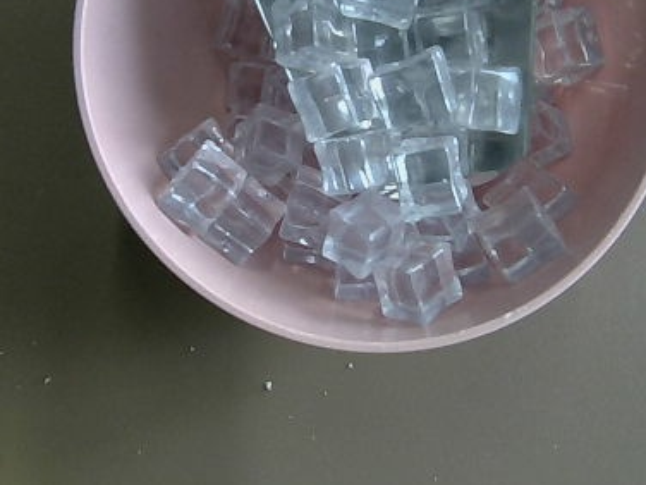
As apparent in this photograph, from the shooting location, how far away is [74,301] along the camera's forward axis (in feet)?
1.17

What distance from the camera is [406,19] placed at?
26.8cm

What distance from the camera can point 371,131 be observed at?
0.27 m

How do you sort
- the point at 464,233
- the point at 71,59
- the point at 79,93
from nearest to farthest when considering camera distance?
the point at 79,93 < the point at 464,233 < the point at 71,59

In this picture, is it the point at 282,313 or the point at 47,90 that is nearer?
the point at 282,313

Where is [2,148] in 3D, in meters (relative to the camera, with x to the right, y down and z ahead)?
(-0.145, -0.042, 0.357)

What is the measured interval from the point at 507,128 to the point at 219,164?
10.4 centimetres

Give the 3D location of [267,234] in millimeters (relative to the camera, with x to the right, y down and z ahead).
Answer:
(-21, -3, 301)

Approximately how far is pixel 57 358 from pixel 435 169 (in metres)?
0.20

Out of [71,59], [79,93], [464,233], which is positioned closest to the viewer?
[79,93]

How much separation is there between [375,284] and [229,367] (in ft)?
0.32

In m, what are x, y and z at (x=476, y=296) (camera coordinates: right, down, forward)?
(0.054, 0.019, 0.280)

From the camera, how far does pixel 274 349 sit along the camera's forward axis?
0.36 meters

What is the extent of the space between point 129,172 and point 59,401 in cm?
13.7

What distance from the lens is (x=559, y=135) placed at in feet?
1.02

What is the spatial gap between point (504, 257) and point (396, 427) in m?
0.11

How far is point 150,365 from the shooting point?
35.8 centimetres

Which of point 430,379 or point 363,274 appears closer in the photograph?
point 363,274

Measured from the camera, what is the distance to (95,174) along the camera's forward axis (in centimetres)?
35.7

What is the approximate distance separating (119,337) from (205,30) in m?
0.14

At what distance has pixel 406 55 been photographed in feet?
0.88

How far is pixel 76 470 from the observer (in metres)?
0.36

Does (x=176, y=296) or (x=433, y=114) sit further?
(x=176, y=296)
